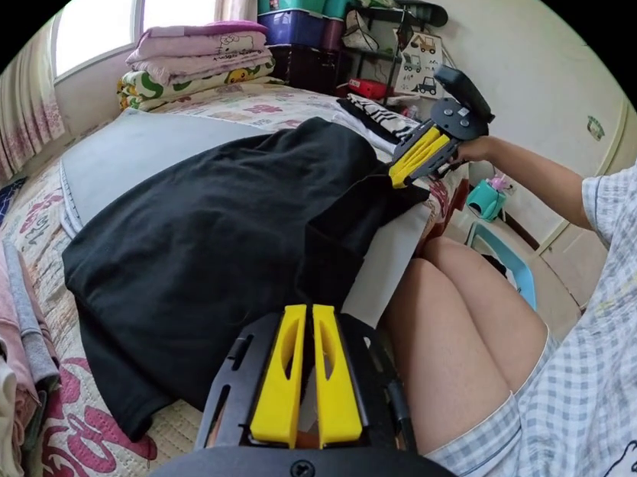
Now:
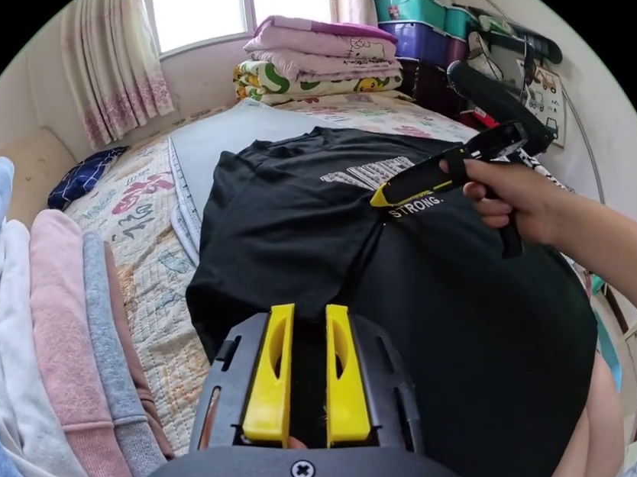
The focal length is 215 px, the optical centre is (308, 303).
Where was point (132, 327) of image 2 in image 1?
[37, 296]
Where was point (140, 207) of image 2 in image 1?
[40, 220]
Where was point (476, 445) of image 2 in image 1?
[238, 281]
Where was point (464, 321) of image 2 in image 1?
[230, 209]
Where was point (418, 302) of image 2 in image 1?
[195, 207]
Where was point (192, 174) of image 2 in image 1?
[75, 184]
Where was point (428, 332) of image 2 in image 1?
[196, 220]
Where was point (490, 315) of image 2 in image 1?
[259, 202]
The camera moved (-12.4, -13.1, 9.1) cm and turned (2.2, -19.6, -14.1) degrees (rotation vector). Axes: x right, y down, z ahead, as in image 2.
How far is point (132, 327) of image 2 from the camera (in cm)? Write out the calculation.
Same point in image 1: (37, 296)
Lens distortion: too large to triangulate
Depth by eye ~ 21.9 cm
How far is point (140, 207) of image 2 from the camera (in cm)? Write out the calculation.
Same point in image 1: (40, 220)
Lens distortion: too large to triangulate
Depth by eye ~ 36.6 cm
